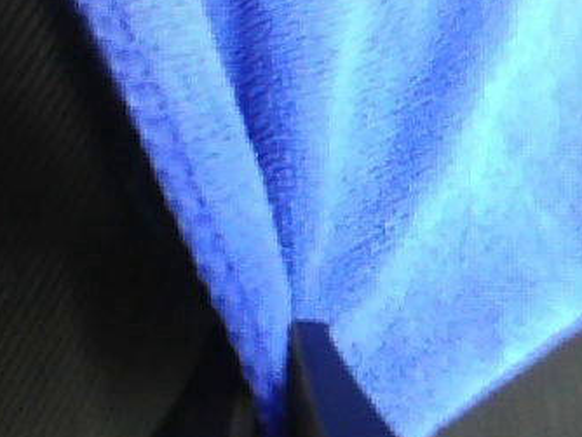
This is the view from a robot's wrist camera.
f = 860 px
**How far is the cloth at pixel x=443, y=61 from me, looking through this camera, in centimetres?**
approximately 16.4 cm

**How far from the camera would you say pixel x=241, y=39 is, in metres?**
approximately 0.139 m

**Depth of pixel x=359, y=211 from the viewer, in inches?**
approximately 6.2 in

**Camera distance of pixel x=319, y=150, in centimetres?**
approximately 14.9 cm

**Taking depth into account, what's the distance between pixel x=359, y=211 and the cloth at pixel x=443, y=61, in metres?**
approximately 0.034 m

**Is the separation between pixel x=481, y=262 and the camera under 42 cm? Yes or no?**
yes

